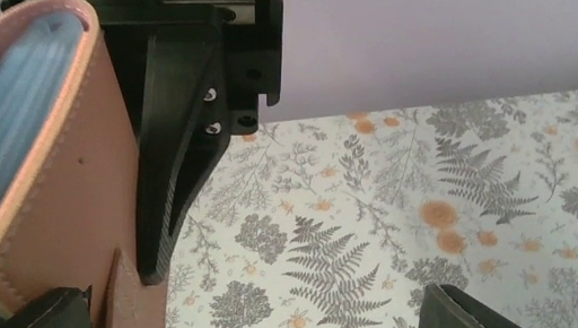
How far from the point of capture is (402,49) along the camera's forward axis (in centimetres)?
70.2

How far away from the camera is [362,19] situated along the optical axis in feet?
2.179

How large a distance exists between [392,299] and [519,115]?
0.359 meters

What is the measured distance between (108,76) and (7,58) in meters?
0.022

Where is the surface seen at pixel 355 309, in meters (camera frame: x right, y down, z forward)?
(0.063, 0.143, 0.492)

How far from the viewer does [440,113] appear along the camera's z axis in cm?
71.2

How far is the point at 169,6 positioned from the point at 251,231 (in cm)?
42.7

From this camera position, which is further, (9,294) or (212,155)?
(212,155)

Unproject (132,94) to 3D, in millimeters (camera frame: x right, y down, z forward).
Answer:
(-56, -25, 168)

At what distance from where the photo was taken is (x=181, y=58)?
0.153 meters

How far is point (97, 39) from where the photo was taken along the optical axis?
3.96 inches

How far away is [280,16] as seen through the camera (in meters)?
0.176

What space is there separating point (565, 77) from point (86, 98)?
0.825m

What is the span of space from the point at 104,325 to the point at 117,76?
3.70 inches

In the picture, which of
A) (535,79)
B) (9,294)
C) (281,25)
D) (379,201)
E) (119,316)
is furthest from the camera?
(535,79)

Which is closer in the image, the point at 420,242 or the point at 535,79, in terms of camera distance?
the point at 420,242

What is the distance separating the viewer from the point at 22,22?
0.100 m

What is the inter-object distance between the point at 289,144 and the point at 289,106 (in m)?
0.093

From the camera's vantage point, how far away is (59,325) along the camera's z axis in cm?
8.1

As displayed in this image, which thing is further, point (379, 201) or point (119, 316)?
point (379, 201)

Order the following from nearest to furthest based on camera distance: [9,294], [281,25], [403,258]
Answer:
[9,294], [281,25], [403,258]

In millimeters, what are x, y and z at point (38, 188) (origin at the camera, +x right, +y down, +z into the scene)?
(-42, 4, 78)

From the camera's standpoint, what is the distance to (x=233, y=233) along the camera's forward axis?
56.7cm
